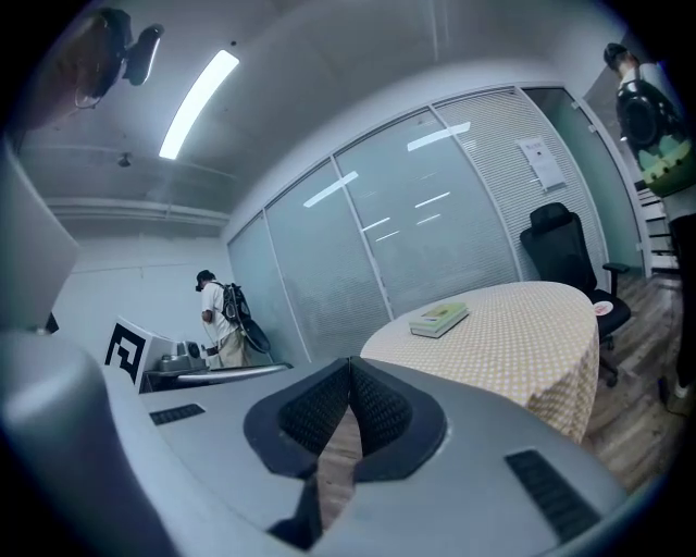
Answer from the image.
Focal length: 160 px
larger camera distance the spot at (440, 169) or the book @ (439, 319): spot at (440, 169)
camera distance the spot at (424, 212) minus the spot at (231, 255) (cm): -116.7
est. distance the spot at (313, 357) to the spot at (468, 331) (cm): 169.3
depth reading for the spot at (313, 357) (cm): 179.3
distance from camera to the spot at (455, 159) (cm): 102.4
